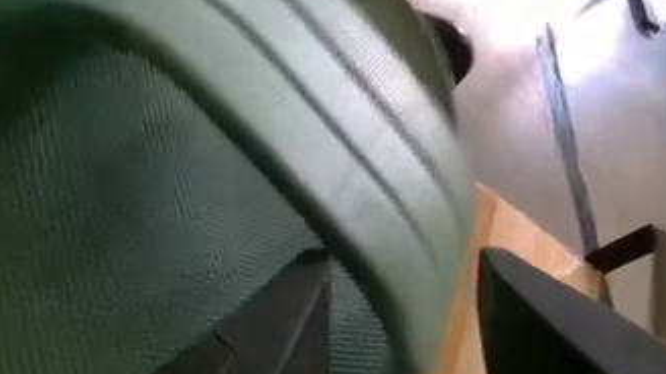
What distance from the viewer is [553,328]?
0.08 meters

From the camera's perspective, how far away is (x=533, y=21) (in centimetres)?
256.0

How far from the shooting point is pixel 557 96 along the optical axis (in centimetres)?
238.8

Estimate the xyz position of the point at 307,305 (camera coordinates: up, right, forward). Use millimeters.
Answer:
(-15, -3, 82)

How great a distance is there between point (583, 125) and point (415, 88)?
7.967 feet

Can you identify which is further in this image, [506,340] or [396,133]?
[396,133]

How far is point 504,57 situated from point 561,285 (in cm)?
236.9

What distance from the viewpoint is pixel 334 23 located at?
0.13 m

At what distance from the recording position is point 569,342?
0.236ft

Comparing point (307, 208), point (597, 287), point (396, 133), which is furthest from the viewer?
point (597, 287)

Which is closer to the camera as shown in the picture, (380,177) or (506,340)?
(506,340)

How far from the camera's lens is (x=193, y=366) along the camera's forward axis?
0.220 ft

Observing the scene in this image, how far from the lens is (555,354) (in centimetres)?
7.5

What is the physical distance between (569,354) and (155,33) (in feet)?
0.25

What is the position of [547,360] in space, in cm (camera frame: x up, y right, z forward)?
(-2.0, 2.5, 7.8)

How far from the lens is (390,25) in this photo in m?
0.14

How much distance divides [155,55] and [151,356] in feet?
0.18

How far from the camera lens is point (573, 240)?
2047mm

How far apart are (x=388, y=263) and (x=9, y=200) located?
0.239 feet

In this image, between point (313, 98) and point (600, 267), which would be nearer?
point (313, 98)

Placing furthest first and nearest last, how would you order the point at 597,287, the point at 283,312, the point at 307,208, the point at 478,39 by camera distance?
the point at 478,39 → the point at 597,287 → the point at 307,208 → the point at 283,312

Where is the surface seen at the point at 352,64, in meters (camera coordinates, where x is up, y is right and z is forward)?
(0.024, 0.004, 0.128)

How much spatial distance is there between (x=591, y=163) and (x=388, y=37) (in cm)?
233.2
